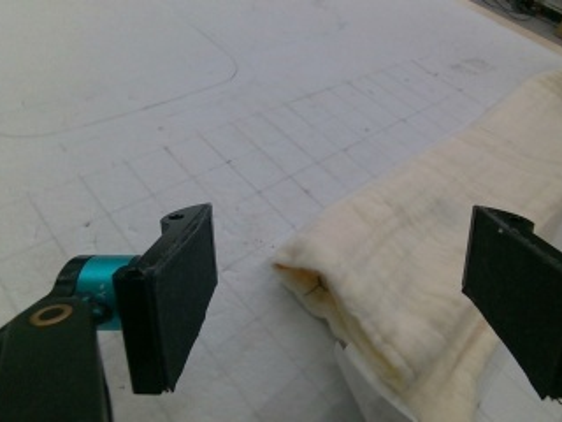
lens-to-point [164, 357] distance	7.1 cm
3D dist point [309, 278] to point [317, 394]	4.0 cm
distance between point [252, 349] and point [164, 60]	18.7 cm
